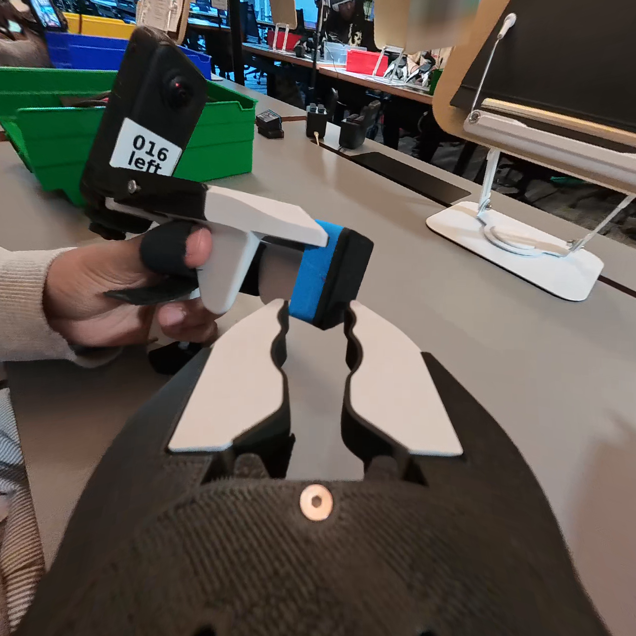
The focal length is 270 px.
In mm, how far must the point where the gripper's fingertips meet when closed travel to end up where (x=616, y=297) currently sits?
432

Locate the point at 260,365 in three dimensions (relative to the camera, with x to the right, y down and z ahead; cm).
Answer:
(-1.9, 1.5, 8.8)

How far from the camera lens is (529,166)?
1.823m

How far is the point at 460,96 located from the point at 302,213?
33.1 cm

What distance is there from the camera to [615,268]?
15.44 inches

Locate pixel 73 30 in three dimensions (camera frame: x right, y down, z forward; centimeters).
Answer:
(-78.4, -92.2, 85.5)

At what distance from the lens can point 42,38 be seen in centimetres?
62.1

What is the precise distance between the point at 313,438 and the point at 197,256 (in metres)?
0.137

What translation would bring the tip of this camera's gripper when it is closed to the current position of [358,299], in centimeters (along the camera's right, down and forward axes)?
(4.4, -1.3, 14.0)

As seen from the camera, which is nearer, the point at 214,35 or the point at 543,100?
the point at 543,100

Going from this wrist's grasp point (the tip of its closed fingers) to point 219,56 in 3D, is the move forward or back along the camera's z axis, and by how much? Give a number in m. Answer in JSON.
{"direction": "forward", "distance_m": 3.026}

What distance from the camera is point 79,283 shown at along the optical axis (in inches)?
5.75

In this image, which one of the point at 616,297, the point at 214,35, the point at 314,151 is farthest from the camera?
the point at 214,35

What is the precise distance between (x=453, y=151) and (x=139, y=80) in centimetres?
336.7

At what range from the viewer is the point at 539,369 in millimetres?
248

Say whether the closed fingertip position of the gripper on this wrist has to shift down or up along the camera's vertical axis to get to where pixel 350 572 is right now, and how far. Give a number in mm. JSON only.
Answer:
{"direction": "down", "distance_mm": 47}

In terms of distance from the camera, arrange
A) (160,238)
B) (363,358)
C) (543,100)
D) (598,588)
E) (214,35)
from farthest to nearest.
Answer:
(214,35) → (543,100) → (598,588) → (160,238) → (363,358)

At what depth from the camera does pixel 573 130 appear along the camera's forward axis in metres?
0.257

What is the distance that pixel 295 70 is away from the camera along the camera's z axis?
2.175 m

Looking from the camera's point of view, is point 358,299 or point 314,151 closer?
point 358,299

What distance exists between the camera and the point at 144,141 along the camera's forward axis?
17.1 centimetres

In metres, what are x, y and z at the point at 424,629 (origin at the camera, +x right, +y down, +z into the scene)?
(0.015, 0.044, 0.038)

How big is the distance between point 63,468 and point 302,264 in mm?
184

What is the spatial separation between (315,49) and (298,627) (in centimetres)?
250.5

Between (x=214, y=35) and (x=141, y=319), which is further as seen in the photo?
(x=214, y=35)

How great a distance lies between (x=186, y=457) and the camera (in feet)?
0.202

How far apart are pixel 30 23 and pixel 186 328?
3.164 ft
